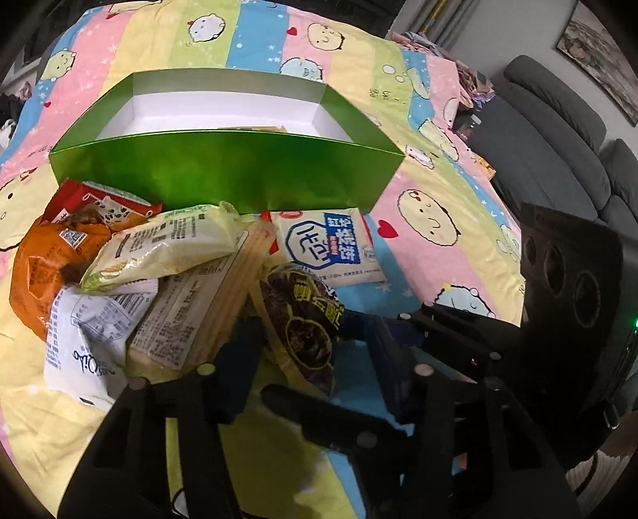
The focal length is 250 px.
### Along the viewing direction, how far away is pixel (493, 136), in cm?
59.3 cm

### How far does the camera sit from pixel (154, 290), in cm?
10.2 cm

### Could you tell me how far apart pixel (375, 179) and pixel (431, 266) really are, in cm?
10.4 cm

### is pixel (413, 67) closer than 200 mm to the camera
no

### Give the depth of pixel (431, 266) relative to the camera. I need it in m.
0.226 m

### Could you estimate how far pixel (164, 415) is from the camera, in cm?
5.8 cm

